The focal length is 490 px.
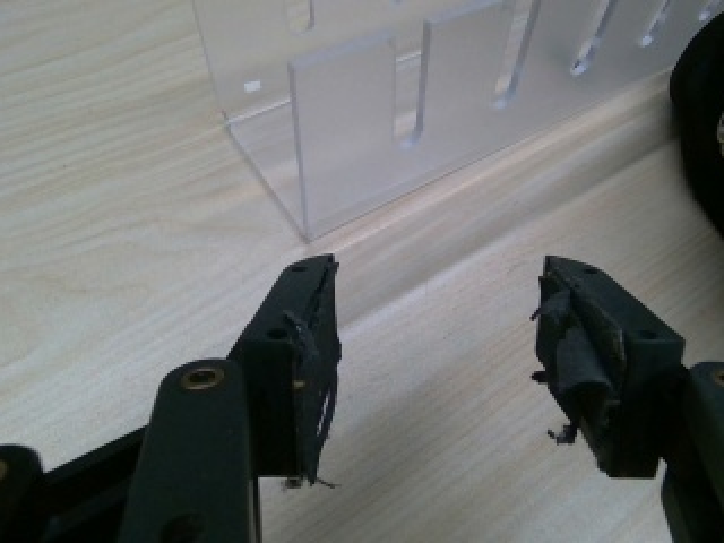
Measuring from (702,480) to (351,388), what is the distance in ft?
0.301

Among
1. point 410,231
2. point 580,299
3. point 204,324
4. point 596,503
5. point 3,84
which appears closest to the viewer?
point 580,299

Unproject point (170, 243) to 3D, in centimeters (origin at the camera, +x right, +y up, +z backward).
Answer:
(-6.1, 0.9, -16.2)

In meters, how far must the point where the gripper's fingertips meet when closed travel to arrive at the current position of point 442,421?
0.042

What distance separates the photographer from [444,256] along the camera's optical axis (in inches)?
6.42

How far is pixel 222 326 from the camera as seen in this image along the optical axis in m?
0.147

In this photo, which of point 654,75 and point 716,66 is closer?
point 716,66

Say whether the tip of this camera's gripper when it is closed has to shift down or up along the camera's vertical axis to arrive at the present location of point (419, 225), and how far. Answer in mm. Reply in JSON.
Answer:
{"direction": "up", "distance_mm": 23}

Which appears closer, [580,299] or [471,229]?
[580,299]

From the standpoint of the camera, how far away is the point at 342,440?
13.1cm

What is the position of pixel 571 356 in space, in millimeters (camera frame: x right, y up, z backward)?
(36, -14, -81)

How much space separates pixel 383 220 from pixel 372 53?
0.065m

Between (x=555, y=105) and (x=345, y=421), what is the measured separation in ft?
0.456

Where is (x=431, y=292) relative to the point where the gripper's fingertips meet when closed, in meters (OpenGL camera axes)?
(0.004, 0.000, -0.044)

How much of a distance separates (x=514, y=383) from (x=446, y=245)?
5.1cm

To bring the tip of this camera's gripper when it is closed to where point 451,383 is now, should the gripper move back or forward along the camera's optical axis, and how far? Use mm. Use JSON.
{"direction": "forward", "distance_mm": 29}

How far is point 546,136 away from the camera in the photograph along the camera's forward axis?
0.641 ft

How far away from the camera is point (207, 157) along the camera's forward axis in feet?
0.597

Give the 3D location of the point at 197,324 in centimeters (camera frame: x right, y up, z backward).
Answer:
(-4.8, -1.6, -14.7)

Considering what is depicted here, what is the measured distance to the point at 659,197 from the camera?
18.2 centimetres

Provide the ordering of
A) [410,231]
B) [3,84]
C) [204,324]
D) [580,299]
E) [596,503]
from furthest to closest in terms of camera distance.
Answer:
[3,84], [410,231], [204,324], [596,503], [580,299]

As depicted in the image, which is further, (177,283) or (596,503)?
(177,283)

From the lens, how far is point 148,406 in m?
0.135

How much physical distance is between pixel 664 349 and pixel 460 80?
98 mm

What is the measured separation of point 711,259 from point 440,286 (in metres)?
0.102

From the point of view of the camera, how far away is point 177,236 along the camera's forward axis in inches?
6.43

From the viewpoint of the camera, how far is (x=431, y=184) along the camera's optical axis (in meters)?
0.178
